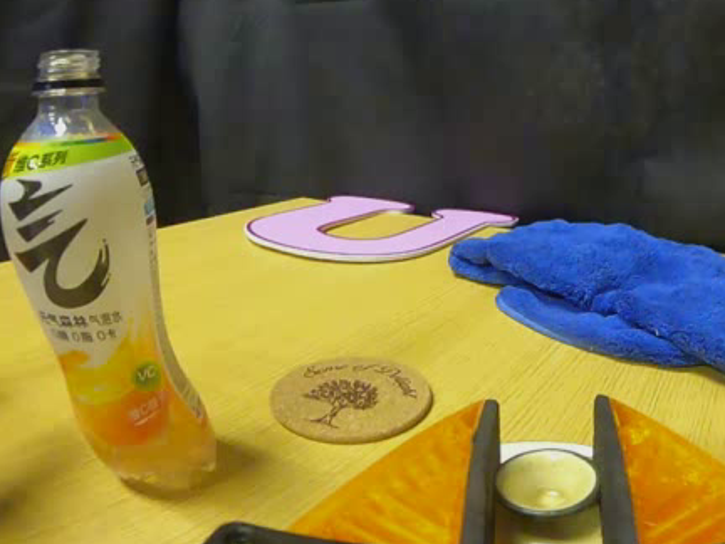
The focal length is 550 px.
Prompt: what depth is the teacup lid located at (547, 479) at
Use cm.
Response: 12.4cm

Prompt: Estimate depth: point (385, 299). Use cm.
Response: 51.9cm

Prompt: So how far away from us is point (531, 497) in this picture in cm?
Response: 12.1cm

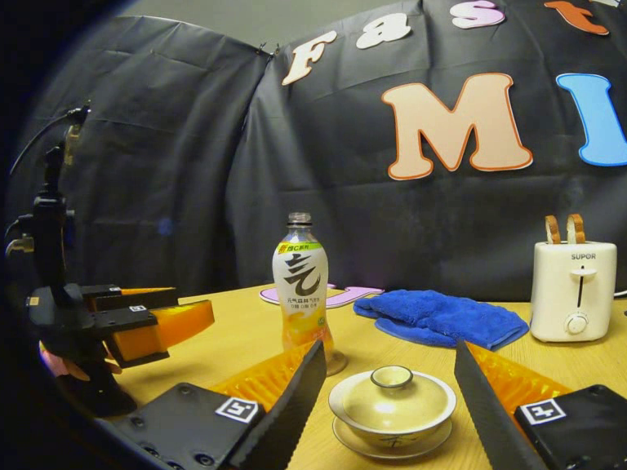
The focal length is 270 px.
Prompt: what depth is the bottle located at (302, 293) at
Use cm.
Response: 27.9cm

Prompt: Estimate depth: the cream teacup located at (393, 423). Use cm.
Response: 12.3cm

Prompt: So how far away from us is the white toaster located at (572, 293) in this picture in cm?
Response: 22.3cm

